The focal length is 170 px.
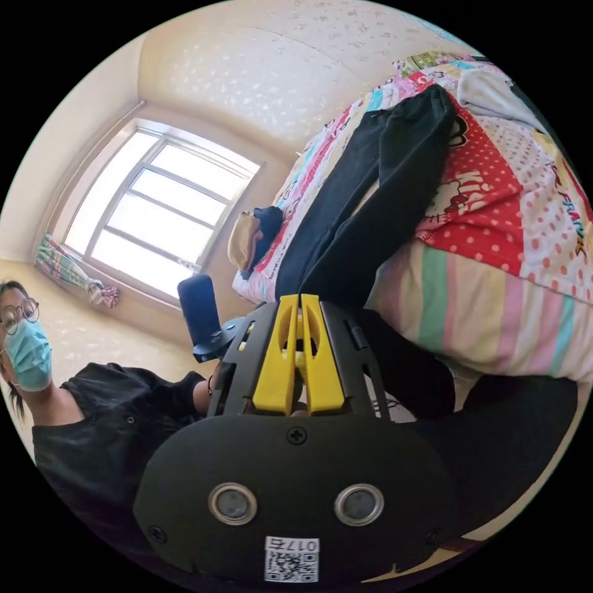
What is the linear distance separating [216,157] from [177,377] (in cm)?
243.1

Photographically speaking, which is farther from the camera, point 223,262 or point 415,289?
point 223,262

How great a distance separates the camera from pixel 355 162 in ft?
1.27

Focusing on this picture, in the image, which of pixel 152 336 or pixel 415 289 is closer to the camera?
pixel 415 289

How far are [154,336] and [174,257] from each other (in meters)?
0.85

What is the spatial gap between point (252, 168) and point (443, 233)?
2334mm

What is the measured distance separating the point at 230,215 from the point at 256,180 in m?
0.54

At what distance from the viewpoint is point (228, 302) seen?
5.762 ft

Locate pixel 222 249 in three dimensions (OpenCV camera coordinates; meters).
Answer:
(-0.765, -0.548, 1.660)

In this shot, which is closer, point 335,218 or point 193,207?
point 335,218

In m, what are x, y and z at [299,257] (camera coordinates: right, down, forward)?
(0.010, -0.113, 0.429)

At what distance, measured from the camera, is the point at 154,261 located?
1479 millimetres

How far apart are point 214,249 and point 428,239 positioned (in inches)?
72.10

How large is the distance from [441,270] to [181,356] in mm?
1838

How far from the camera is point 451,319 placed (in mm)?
137

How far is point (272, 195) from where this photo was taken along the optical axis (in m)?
1.78

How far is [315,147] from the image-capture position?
103.1 cm

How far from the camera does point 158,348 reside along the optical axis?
1.25 metres

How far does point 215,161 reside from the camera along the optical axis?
1.60m

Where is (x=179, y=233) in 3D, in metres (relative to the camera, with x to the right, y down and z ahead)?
(-1.290, -0.759, 1.569)

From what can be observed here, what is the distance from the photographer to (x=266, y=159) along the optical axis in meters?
1.67

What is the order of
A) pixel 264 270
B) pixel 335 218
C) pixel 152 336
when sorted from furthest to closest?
pixel 152 336
pixel 264 270
pixel 335 218

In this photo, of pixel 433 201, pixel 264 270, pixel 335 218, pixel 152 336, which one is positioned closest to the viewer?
pixel 433 201
